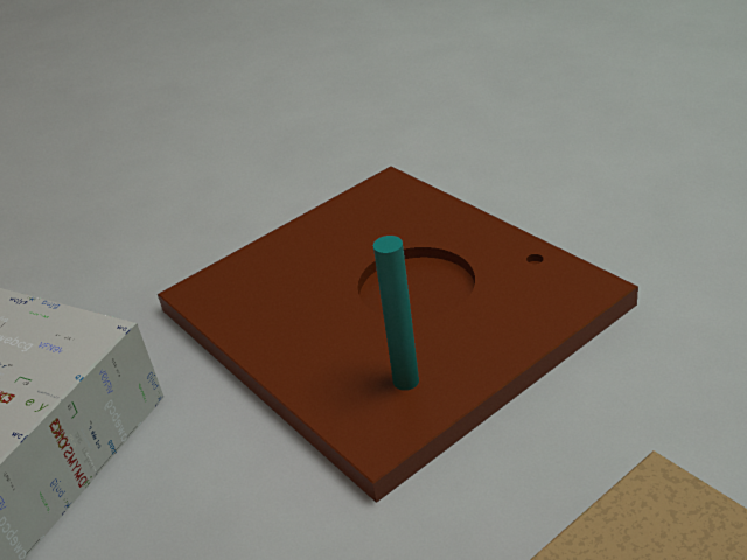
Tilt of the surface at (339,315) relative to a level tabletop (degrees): 0
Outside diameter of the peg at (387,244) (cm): 0.9
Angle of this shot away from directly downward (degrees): 53
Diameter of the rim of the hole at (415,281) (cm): 4.6
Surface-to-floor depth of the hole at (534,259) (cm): 0.3
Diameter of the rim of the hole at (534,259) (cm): 0.7
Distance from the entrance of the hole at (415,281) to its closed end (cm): 0.5
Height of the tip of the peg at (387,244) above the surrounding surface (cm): 5.8
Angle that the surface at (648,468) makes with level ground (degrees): 1
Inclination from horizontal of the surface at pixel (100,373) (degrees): 90
